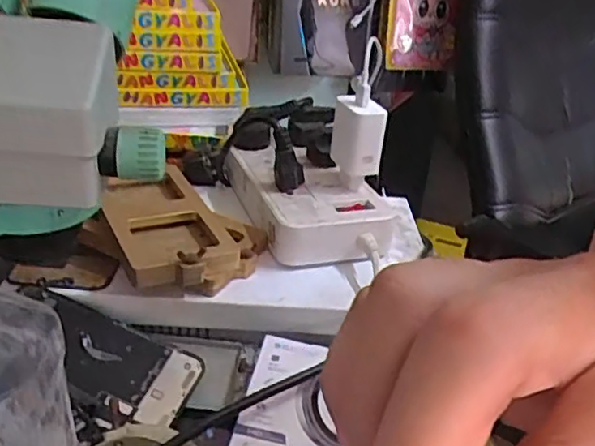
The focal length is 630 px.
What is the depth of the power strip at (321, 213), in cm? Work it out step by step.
Edges: (228, 178), (396, 217)
Physical span ≈ 15.4 cm
Apparent span = √((396 - 228)² + (217 - 178)²) = 172 px
Distance = focal length × physical span / apparent span = 630 × 15.4 / 172 = 56.4 cm
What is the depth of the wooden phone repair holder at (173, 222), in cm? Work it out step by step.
Edges: (111, 231), (263, 232)
Physical span ≈ 12.5 cm
Apparent span = √((263 - 111)² + (232 - 231)²) = 152 px
Distance = focal length × physical span / apparent span = 630 × 12.5 / 152 = 51.8 cm
